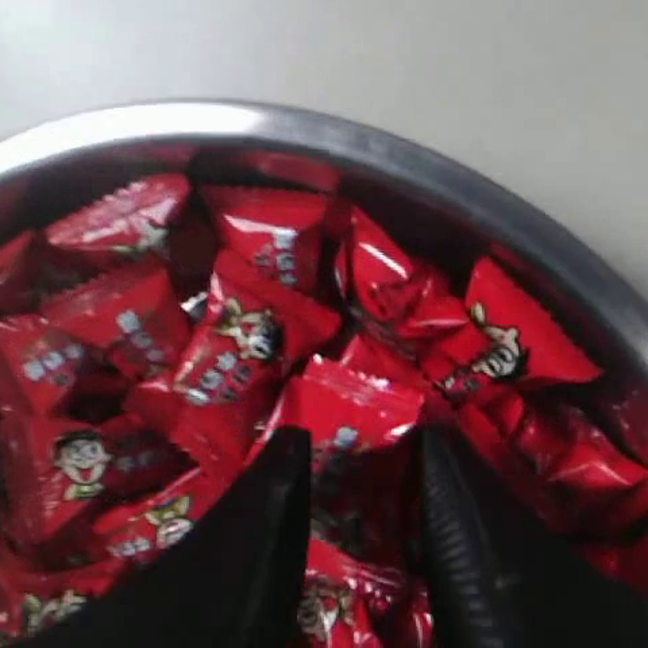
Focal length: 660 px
Must the end effector translate rightward to align with the steel bowl at pixel (443, 209)? True or false?
Answer: true
How much further along its pointing direction must the tool tip go to reach the level of the steel bowl at pixel (443, 209)? I need it in millimetres.
Answer: 16 mm
Forward gap along the approach axis between gripper tips and the red candy at pixel (124, 226)? I need it in millimetres.
Answer: 35 mm
Which way is the red candy at pixel (124, 226) from the fingertips, left or right, and how far? I need it in millimetres.
Answer: 50 mm left
